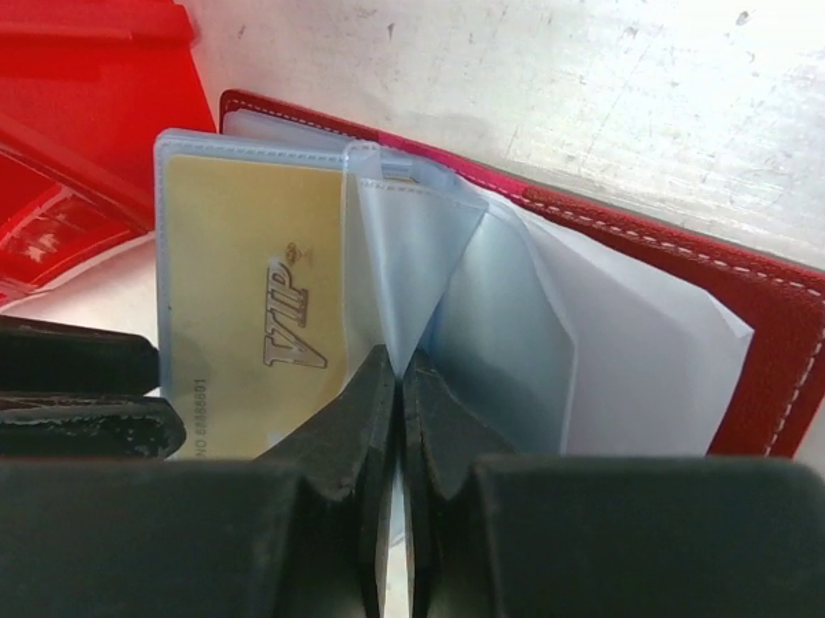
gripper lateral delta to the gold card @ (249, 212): 3.2 cm left
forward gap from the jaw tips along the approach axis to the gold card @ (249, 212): 1.4 cm
